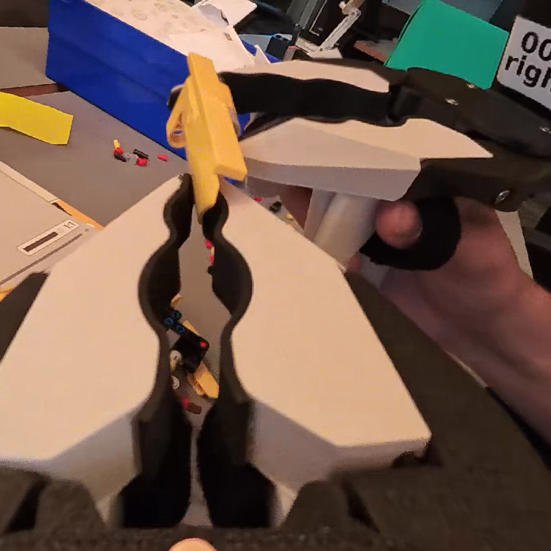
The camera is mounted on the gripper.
Point (395, 165) is at a depth of 15.7 centimetres.
The straight-line distance between point (144, 179) and point (517, 52) is 32.1 centimetres.
Looking through the camera, point (153, 76) is about 48.2 centimetres away.
